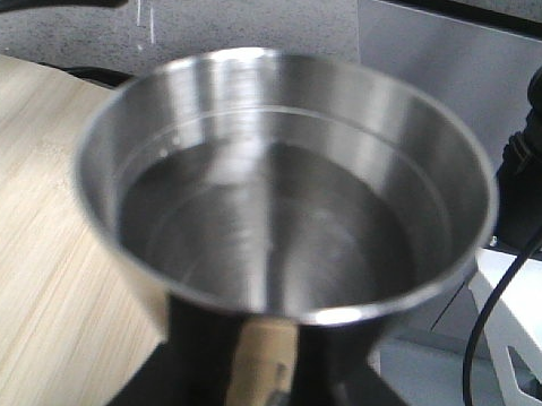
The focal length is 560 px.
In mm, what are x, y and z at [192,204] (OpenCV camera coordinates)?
(-17, 0, 120)

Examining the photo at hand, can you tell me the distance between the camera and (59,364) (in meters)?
0.208

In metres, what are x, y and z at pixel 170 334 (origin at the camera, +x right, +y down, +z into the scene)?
(-0.013, 0.017, 0.074)

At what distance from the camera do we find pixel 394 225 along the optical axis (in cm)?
11.7

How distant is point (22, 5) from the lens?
191mm

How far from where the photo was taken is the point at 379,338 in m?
0.072

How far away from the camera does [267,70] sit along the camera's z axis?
111 millimetres

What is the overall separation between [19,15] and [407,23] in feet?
1.881

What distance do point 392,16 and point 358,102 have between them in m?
0.755

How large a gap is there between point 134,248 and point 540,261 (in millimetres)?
449

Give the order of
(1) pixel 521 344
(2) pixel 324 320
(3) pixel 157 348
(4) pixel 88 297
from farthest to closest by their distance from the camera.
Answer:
1. (1) pixel 521 344
2. (4) pixel 88 297
3. (3) pixel 157 348
4. (2) pixel 324 320

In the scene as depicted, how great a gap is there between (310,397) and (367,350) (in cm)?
1.2

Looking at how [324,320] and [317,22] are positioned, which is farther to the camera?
[317,22]

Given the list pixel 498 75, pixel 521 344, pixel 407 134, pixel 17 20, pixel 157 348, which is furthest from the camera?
pixel 498 75

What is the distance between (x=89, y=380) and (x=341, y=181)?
0.448 feet

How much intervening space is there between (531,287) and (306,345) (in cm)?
44.2

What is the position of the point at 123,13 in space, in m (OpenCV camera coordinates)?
(-0.118, -0.153, 0.443)

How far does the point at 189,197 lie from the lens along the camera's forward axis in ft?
0.392

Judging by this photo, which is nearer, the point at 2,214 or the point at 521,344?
the point at 2,214

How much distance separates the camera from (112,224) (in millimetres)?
97

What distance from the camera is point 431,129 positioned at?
104 mm

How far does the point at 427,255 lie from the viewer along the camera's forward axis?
0.108 metres

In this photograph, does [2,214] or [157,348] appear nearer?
[157,348]
